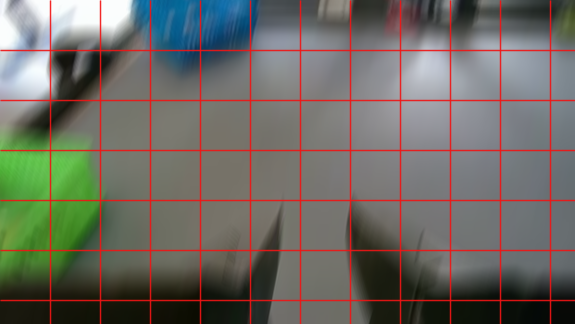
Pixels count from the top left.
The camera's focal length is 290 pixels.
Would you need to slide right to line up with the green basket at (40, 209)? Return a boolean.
false
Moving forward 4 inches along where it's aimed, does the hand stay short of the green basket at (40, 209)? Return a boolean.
false
